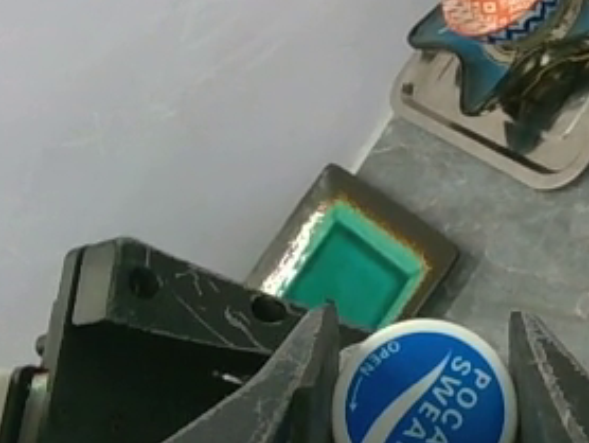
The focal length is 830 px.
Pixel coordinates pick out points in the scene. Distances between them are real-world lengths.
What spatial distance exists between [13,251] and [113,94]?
15.7cm

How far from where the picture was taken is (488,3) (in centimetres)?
67.9

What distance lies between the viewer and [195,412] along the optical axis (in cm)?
22.1

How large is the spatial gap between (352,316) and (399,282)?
0.053 m

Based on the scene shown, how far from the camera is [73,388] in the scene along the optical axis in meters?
0.197

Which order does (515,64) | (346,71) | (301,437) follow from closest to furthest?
(301,437) → (515,64) → (346,71)

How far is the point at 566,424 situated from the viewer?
0.088 m

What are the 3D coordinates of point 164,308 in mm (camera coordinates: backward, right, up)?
(-204, -30, -21)

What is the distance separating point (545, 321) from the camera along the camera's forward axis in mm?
574

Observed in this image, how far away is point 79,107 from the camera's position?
73.2 cm

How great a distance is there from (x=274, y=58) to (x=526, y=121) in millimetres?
256

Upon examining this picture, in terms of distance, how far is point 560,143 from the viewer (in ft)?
2.065

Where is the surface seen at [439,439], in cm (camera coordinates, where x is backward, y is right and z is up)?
(-10.5, 1.9, -2.8)

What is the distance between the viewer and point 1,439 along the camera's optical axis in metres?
0.195

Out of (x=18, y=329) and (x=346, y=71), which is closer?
(x=18, y=329)

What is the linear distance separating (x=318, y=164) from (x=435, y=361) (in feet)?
2.449

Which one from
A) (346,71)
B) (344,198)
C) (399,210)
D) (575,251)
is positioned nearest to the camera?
(575,251)

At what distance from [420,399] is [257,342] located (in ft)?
0.344

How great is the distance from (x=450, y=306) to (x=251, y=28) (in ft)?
1.046

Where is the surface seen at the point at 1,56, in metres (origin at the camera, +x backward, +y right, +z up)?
(-0.689, -0.224, 0.129)

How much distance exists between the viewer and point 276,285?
2.600 feet

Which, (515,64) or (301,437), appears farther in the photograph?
(515,64)

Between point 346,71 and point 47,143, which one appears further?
point 346,71
